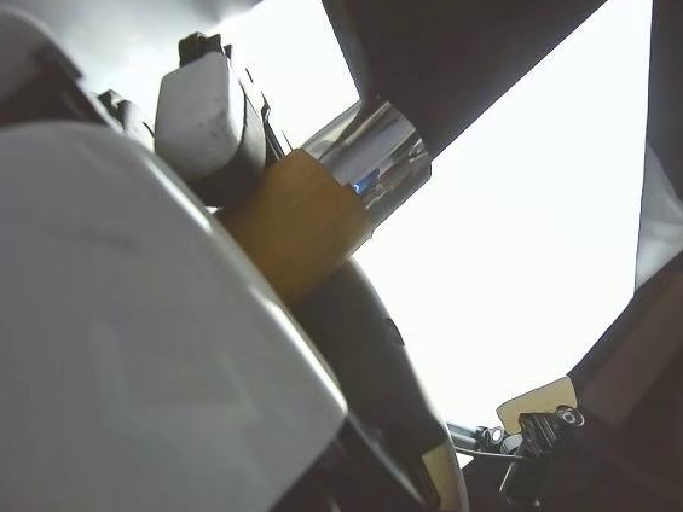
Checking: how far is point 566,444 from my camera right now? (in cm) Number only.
28.2
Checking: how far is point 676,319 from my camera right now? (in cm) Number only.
167.1
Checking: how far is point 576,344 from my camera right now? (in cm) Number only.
58.3
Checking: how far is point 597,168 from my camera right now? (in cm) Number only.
44.1
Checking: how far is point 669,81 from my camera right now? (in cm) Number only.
45.4
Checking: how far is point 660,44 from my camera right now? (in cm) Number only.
42.1
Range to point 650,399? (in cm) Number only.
156.0
